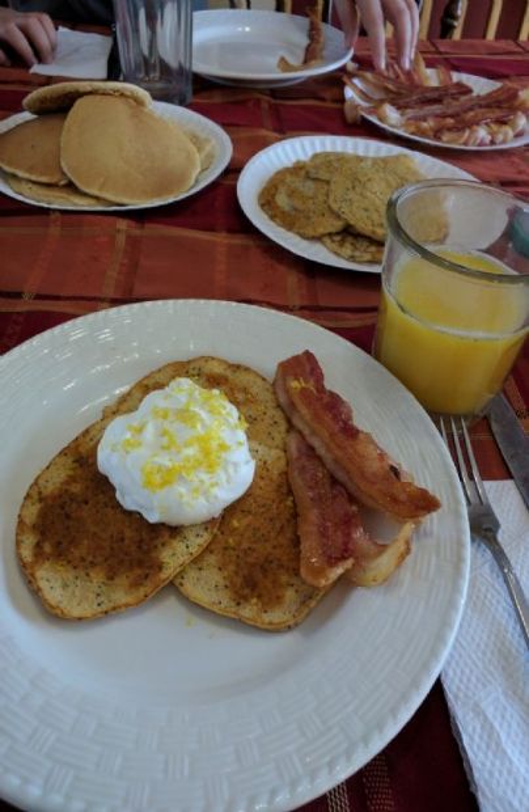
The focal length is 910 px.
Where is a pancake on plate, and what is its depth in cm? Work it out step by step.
Position in the image: (108, 533)
Endpoints: (39, 596), (249, 371)
Apparent span = √((249 − 39)² + (596 − 371)²) = 308 px
True span ≈ 15.1 cm
Distance = focal length × true span / apparent span = 910 × 15.1 / 308 = 44.6 cm
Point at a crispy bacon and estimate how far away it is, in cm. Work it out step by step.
Position in the image: (346, 442)
Endpoints: (278, 366), (414, 519)
Apparent span = √((414 − 278)² + (519 − 366)²) = 205 px
True span ≈ 10.5 cm
Distance = focal length × true span / apparent span = 910 × 10.5 / 205 = 46.6 cm
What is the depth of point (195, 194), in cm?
65.9
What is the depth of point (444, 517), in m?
0.45
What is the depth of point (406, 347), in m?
0.51
